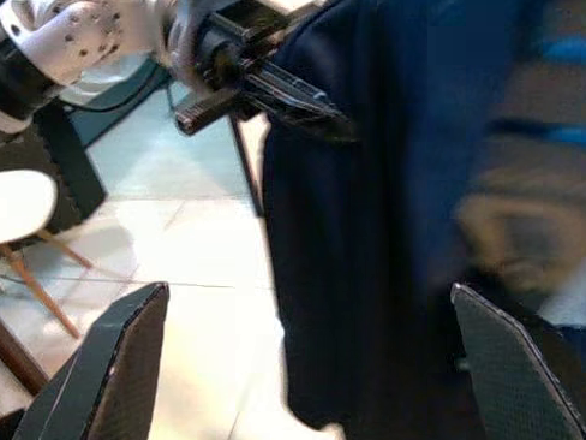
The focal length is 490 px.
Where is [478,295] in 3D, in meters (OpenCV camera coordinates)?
(0.038, 0.016, 0.102)

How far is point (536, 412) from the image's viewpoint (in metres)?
0.08

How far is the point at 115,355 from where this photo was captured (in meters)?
0.08

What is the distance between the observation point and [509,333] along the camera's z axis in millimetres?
87

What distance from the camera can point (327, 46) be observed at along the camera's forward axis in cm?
22.2

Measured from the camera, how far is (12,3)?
0.895ft

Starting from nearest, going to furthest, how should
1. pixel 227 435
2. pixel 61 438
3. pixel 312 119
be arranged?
pixel 61 438
pixel 312 119
pixel 227 435

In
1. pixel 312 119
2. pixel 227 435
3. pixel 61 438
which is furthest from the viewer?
pixel 227 435

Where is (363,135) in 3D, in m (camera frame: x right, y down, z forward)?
(0.031, -0.038, 0.218)

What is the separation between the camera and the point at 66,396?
0.07 m

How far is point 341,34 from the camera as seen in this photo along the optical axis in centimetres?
21.8

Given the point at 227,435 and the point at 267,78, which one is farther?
the point at 227,435

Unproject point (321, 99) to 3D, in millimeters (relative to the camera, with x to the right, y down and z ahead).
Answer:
(13, -55, 225)

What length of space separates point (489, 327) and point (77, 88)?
303 millimetres

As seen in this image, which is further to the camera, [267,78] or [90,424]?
[267,78]

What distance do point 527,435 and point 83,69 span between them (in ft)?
0.97

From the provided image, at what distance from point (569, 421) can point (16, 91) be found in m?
0.32

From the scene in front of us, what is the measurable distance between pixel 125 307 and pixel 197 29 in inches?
7.92

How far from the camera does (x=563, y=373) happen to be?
77mm

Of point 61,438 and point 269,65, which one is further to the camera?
point 269,65

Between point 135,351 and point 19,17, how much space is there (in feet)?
0.88

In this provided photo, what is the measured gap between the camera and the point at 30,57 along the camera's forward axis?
27.7 cm

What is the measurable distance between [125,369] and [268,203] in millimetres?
192
